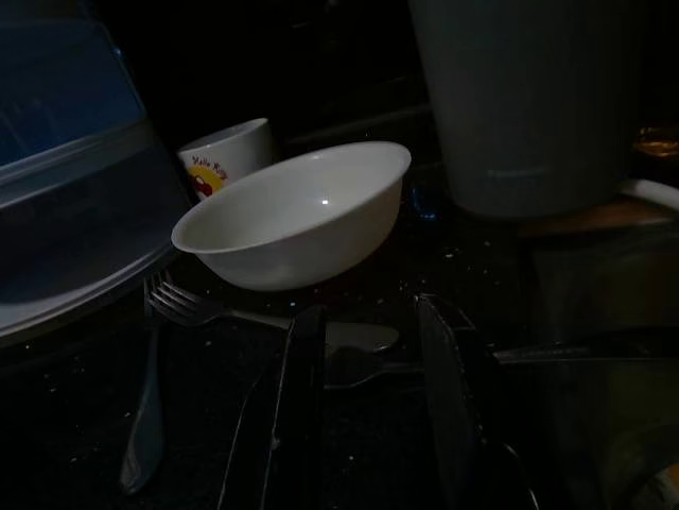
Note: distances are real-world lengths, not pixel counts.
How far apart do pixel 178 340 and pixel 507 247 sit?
19.2 centimetres

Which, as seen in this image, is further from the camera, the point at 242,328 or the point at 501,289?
the point at 242,328

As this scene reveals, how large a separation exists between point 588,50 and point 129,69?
361 mm

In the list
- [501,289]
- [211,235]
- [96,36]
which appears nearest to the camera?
[501,289]

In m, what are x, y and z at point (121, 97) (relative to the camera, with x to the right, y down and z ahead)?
(-0.194, -0.134, 0.382)

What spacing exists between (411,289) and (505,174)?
90 millimetres

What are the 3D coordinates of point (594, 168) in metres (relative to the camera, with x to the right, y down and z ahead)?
(0.142, -0.044, 0.239)

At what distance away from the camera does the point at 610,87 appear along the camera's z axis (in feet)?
0.733

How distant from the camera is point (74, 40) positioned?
0.334 metres

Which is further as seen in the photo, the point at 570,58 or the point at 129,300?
the point at 129,300

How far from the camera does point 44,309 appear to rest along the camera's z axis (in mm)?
317

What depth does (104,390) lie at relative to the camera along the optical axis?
222 mm

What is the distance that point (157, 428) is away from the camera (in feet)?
0.598

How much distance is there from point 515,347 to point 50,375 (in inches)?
10.13

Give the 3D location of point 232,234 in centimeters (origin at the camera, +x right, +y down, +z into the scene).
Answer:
(-7.7, -1.0, 30.9)

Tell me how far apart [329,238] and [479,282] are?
0.079 metres

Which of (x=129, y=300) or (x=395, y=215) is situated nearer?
(x=395, y=215)

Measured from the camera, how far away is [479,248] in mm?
244

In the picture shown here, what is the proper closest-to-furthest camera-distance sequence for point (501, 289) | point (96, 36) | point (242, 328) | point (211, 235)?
1. point (501, 289)
2. point (242, 328)
3. point (211, 235)
4. point (96, 36)

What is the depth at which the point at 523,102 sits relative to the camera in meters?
0.226

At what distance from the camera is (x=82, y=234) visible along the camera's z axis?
0.344 metres

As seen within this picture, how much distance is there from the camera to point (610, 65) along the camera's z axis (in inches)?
8.58

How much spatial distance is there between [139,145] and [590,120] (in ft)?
1.070
